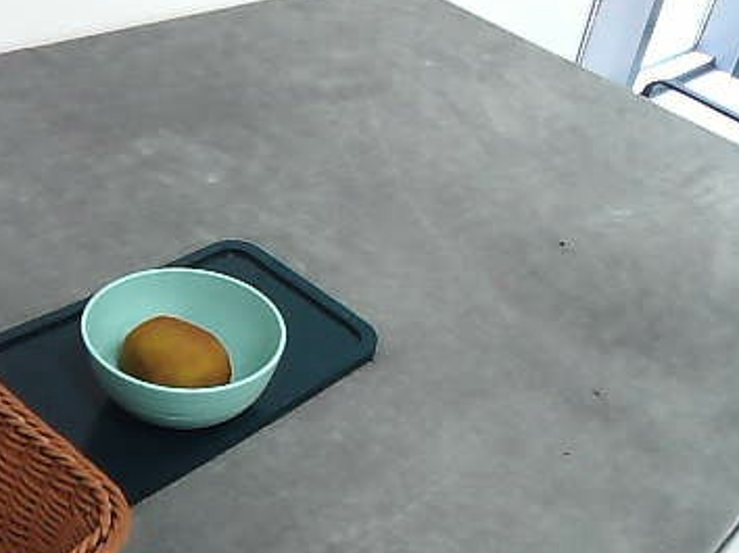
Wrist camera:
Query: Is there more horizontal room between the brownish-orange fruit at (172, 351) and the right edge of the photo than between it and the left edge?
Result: yes
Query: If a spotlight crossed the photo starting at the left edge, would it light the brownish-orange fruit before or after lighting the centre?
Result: before
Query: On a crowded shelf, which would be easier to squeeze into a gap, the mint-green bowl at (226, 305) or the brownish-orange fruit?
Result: the brownish-orange fruit
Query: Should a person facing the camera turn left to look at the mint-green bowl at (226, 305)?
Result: no
